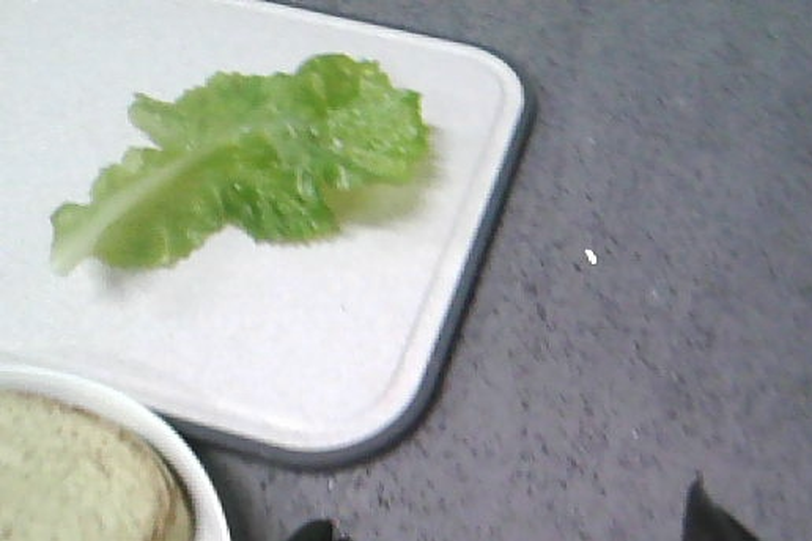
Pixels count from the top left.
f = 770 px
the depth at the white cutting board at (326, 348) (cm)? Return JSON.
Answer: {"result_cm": 30.1}
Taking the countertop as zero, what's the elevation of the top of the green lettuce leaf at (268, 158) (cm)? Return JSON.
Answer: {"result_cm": 3.0}
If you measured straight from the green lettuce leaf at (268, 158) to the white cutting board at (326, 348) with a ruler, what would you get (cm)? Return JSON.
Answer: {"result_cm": 9.0}
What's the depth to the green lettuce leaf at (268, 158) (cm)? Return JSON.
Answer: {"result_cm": 32.9}
